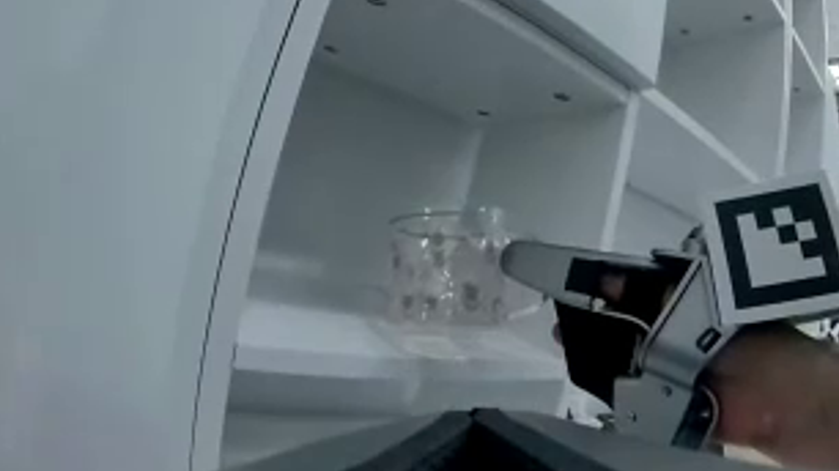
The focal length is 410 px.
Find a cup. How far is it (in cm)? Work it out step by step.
Pixel: (442, 266)
Endpoints: (451, 212), (451, 324)
Apparent size = 324 - 212 = 112 px
True size: about 7.7 cm
Distance from the camera = focal length * true size / apparent size = 410 * 7.7 / 112 = 28.2 cm
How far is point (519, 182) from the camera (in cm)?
44.5
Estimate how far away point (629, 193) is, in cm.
73.1
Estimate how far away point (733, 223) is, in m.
0.168
